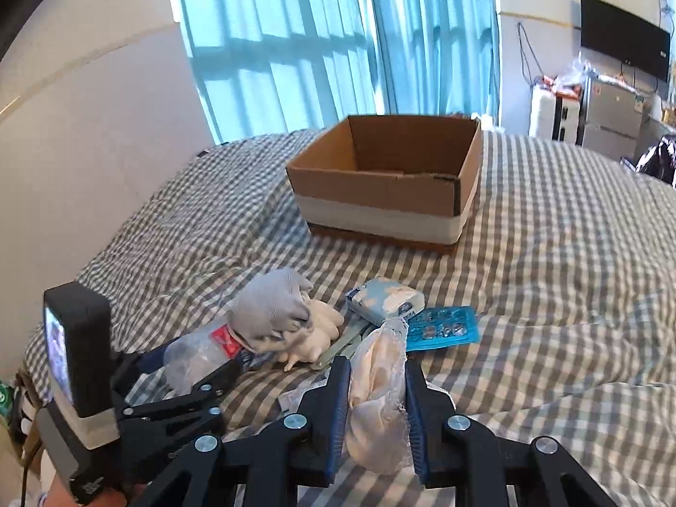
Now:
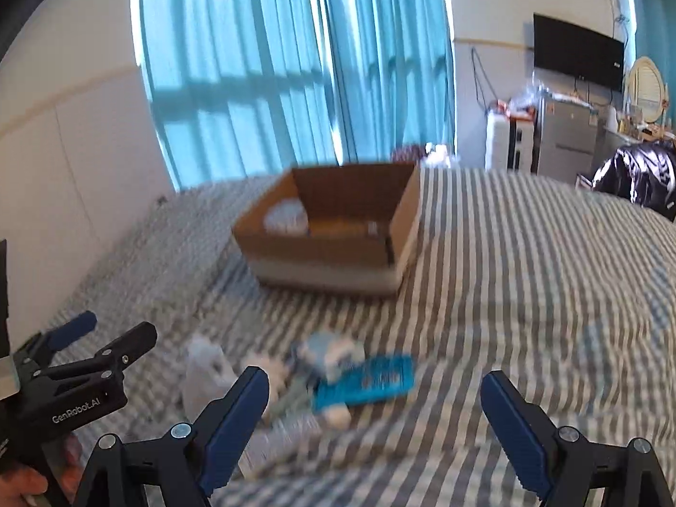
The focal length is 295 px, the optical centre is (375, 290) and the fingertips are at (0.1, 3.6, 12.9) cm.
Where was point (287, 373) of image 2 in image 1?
[341, 321]
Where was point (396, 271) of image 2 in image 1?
[458, 224]
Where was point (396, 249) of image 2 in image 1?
[462, 200]
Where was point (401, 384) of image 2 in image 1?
[465, 337]
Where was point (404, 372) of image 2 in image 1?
[467, 326]
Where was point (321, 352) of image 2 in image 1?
[380, 300]
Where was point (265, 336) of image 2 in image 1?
[316, 282]
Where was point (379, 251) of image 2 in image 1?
[447, 198]
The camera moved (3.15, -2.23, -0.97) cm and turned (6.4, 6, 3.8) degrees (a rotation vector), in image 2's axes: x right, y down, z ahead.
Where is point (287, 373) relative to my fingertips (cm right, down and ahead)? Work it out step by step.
Match in image 1: (341, 321)
Lens distortion: too large to triangulate
Depth ≈ 31.5 cm
Right of the camera ≈ -10.0 cm
Down from the camera ≈ 9.4 cm
Offset = (right, down, depth) − fingertips = (-10.0, 9.4, 31.5) − (0.1, 3.6, 12.9) = (-10.1, 5.8, 18.6) cm
Between the fingers? no
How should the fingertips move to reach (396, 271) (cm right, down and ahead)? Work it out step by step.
Match in image 1: (458, 224)
Lens distortion: too large to triangulate
Depth ≈ 34.6 cm
Right of the camera = (x − centre x) × depth / focal length = (396 − 375) × 34.6 / 295 = 2.5 cm
Down from the camera = (y − centre y) × depth / focal length = (271 − 290) × 34.6 / 295 = -2.2 cm
Offset = (right, down, depth) − fingertips = (2.5, -2.2, 34.6) − (0.1, 3.6, 12.9) = (2.4, -5.8, 21.7) cm
Between the fingers? no
